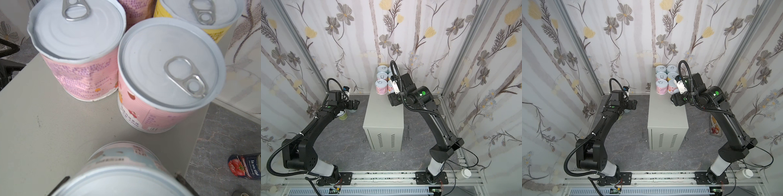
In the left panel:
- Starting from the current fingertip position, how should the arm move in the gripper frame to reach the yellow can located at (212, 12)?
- right 79 millimeters, then up 108 millimeters, then forward 72 millimeters
